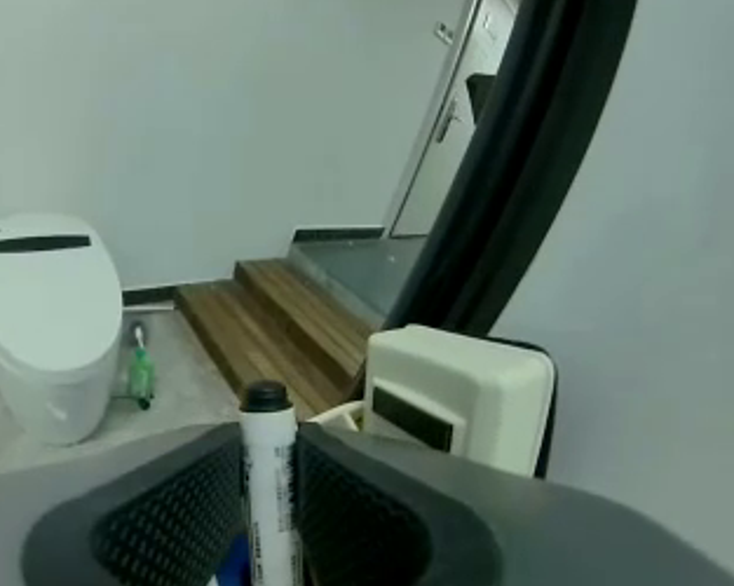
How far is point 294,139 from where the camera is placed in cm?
165.1

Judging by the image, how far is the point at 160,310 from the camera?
5.061 feet

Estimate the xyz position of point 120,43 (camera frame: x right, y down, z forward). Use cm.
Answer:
(-81.3, -87.3, 84.0)

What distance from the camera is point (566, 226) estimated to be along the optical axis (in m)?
0.118

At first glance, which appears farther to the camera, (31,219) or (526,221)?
(31,219)

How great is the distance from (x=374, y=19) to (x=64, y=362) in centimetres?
203.2

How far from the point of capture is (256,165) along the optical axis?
5.154 ft

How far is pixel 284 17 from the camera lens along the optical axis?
1.237 m

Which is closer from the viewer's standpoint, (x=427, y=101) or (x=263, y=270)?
(x=263, y=270)

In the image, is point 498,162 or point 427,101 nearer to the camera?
point 498,162

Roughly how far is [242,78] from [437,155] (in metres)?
1.788

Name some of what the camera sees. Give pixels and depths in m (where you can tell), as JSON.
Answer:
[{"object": "white marker", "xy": [270, 552]}, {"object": "wooden step", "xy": [280, 315], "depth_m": 1.674}, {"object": "white toilet", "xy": [55, 315], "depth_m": 0.695}, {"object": "green bottle", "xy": [139, 366], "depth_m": 1.038}, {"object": "white box", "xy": [456, 394]}]

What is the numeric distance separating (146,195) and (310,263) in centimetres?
98.7

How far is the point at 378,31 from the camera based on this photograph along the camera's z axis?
5.401ft

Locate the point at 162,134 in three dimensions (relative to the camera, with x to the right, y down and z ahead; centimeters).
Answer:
(-79.1, -63.1, 115.3)

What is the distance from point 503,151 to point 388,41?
2.086m

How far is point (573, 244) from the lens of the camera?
11.6cm

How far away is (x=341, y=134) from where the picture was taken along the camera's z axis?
6.105 ft
